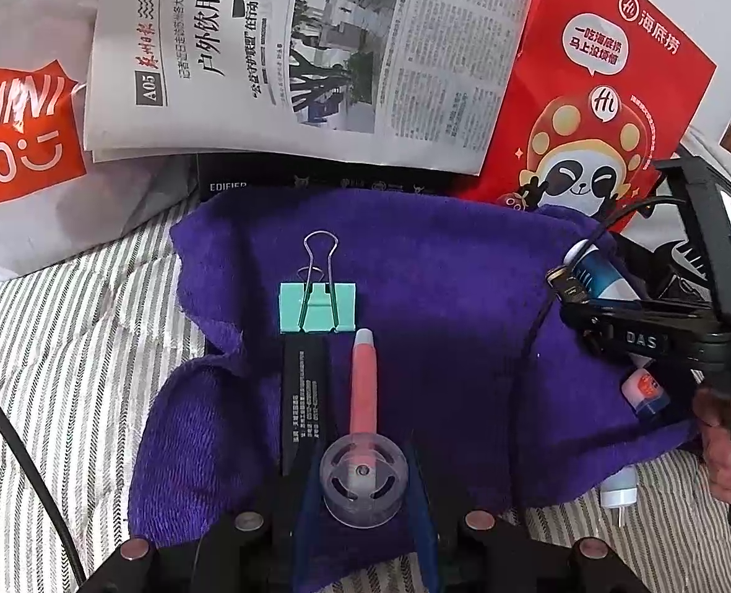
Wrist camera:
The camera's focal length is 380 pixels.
Distance of the newspaper at pixel x=306, y=34 from the lens?
About 0.188m

Distance of the purple towel at pixel x=429, y=269 from the lens?
About 0.264m

Distance of the red panda bag at pixel x=590, y=90 from the lens?
About 0.242m

Distance of the black stick at pixel x=304, y=393 from the lens?
About 0.168m

Distance of the green binder clip at pixel x=317, y=307 from the lens?
About 0.204m

